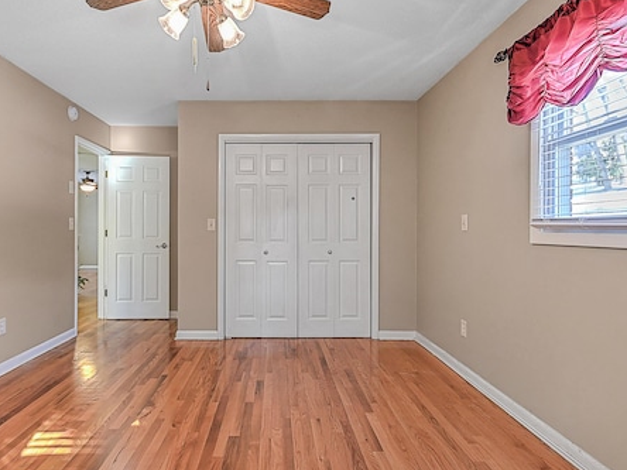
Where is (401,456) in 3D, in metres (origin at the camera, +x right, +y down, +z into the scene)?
(0.42, 1.08, 2.04)

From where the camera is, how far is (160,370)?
3.13 meters

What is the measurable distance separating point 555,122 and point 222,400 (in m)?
2.53

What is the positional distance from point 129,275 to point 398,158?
3472 millimetres

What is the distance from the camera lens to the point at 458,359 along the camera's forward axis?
3284 mm

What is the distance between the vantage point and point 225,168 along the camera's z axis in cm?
414

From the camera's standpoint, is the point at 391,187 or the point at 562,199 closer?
the point at 562,199

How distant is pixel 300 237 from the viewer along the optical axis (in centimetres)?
423

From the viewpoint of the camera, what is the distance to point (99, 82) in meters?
3.43

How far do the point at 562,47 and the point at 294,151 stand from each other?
2594 mm

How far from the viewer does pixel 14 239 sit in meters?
3.07

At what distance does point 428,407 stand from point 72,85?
3.90m

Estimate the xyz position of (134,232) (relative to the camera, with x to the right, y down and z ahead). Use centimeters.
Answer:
(-223, -4, 485)

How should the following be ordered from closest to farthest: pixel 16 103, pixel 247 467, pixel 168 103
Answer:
pixel 247 467 < pixel 16 103 < pixel 168 103

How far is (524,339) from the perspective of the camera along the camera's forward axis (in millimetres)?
2462

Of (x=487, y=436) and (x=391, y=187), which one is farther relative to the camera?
(x=391, y=187)

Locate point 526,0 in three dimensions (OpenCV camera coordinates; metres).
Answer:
(1.20, -1.34, 2.42)

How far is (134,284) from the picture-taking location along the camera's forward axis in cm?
487

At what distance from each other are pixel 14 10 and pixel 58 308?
2667 millimetres

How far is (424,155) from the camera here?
406cm

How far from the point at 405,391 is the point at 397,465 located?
932 millimetres

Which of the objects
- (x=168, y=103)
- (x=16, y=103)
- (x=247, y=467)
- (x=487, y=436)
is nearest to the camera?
(x=247, y=467)

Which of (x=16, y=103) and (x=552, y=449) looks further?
(x=16, y=103)
